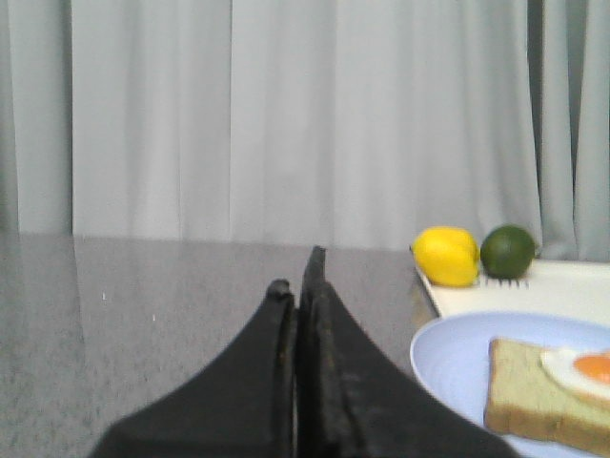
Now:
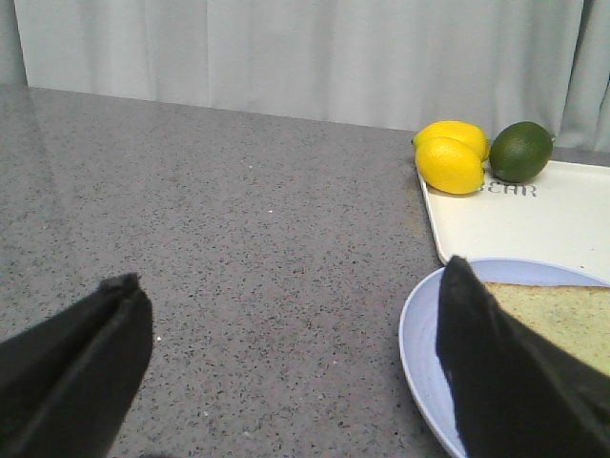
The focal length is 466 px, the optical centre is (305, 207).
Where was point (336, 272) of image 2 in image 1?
hidden
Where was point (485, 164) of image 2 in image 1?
[479, 265]
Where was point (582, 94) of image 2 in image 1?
[554, 208]
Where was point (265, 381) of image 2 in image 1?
hidden
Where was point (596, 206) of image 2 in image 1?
[585, 290]
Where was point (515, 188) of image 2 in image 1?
[509, 281]
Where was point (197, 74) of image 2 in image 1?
[220, 215]
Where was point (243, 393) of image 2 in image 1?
hidden
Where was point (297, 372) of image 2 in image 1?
hidden
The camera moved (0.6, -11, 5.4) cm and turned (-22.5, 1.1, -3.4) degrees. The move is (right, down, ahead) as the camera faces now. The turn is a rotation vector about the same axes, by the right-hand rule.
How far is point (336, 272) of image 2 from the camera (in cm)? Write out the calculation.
In image 1: hidden, so can't triangulate
Depth ≈ 41.0 cm
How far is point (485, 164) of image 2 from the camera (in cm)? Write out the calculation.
In image 1: (479, 265)
Lens distortion: small
With the camera's turn undone = (479, 265) rotated by (22.5, -1.1, 3.4) degrees = (475, 89)
Parallax in y = 89 - 164 = -75 px
Pixels from centre = 89 - 207 = -118 px
Depth = (focal length · move down - pixels from centre · move ahead) / parallax = (466 · (-11) - (-118) · 5.4) / (-75) = (-5126 - (-637.2)) / (-75) = -4488.8 / (-75) = 59.9 cm
